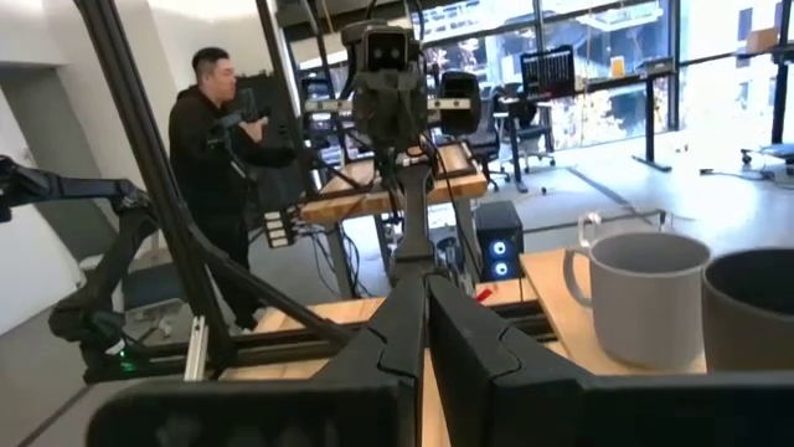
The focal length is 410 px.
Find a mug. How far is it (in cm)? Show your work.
Pixel: (646, 262)
Opposite edges: (619, 359), (651, 230)
Span in pixels = √((651 − 619)² + (359 − 230)²) = 133 px
Physical span ≈ 11.6 cm
Distance = focal length × physical span ÷ span in pixels = 410 × 11.6 ÷ 133 = 35.8 cm
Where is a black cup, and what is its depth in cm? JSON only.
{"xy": [748, 277], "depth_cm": 22.1}
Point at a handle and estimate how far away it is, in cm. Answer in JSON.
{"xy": [568, 281], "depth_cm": 41.1}
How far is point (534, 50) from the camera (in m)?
4.259
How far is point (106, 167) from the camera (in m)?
3.960
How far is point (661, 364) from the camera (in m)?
0.314
